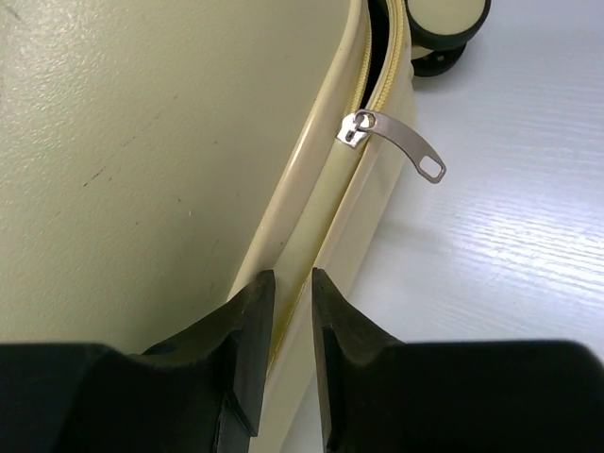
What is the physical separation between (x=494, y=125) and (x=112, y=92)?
23.8 cm

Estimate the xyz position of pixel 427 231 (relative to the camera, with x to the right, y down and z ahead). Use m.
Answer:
(0.084, 0.002, 0.253)

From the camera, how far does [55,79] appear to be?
9.7 cm

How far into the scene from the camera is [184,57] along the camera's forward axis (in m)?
0.112

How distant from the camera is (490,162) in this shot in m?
0.247

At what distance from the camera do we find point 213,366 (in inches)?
2.59

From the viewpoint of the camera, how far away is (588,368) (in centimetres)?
3.2

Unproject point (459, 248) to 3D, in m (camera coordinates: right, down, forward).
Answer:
(0.102, 0.013, 0.244)

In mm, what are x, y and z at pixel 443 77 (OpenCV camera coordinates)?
(103, -112, 273)

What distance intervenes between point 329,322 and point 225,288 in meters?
0.051

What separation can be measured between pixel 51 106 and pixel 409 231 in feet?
0.707

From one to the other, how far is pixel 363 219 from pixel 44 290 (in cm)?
13.2

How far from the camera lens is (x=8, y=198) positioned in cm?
9.4

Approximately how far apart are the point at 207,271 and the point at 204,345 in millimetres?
50

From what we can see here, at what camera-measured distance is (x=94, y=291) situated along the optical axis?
0.343 ft

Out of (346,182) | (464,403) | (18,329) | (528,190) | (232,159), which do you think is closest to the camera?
(464,403)

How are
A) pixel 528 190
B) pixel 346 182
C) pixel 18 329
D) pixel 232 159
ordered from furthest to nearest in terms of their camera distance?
pixel 528 190, pixel 346 182, pixel 232 159, pixel 18 329

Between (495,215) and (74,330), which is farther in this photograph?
(495,215)

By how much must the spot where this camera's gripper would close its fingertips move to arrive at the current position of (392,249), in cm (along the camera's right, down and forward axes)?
(6.7, -0.5, 11.1)

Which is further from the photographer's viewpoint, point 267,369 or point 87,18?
point 267,369

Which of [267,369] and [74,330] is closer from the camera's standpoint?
[74,330]

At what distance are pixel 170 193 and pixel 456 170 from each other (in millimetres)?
204

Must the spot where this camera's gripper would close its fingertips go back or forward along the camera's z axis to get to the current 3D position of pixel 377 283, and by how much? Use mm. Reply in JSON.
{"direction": "forward", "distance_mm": 110}

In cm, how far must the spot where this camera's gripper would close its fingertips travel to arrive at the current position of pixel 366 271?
12.6

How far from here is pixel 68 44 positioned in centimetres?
9.8

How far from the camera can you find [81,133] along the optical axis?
10.0 centimetres

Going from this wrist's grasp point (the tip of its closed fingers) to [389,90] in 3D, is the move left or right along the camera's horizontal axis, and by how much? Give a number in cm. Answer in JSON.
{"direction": "right", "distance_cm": 3.8}
